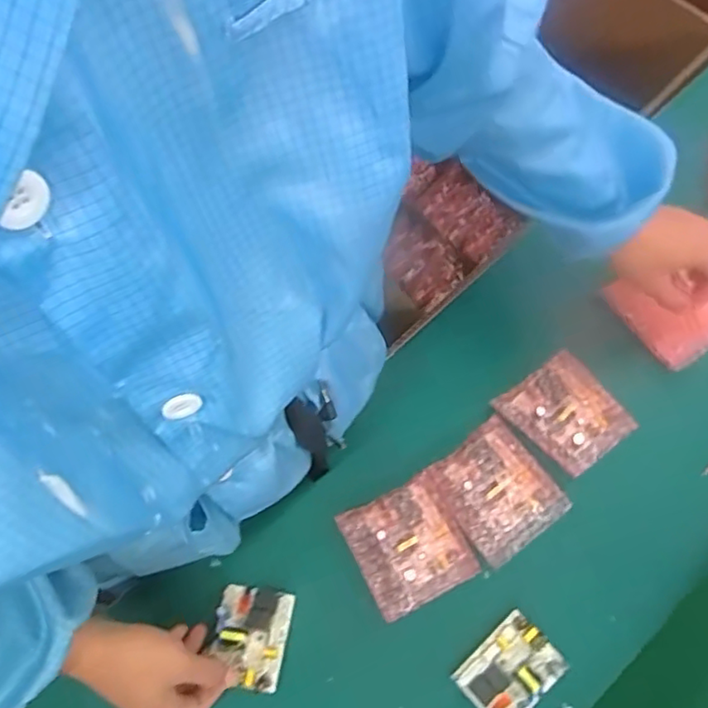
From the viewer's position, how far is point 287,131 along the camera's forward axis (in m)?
0.279

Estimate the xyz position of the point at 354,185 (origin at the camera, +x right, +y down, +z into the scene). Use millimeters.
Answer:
(1, -80, 294)

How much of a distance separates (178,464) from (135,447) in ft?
0.097

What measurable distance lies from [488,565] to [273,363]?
317 mm

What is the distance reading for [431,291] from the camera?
2.907ft

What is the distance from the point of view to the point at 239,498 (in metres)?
0.460

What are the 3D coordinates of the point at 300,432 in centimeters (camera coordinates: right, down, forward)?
(-3.8, 5.7, 43.9)

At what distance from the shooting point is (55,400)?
28.0 cm

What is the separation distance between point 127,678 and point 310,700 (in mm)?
170

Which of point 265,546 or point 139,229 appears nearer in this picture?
point 139,229

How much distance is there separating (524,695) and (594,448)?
22.2 centimetres

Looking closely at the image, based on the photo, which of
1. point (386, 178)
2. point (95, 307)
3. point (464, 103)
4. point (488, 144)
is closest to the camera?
point (95, 307)

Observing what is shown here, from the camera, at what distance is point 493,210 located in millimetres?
915

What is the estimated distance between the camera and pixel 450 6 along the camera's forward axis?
322mm

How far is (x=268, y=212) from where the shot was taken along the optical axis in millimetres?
306

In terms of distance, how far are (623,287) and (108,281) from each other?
53.2 cm

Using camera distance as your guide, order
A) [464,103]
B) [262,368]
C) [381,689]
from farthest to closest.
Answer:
1. [381,689]
2. [464,103]
3. [262,368]

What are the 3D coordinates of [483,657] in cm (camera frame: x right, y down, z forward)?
(11.3, 26.4, 52.4)

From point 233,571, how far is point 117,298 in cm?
39.5

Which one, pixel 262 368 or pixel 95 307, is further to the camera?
pixel 262 368

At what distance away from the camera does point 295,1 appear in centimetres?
24.2

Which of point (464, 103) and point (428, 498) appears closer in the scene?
point (464, 103)

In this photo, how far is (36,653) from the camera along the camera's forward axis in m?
0.392
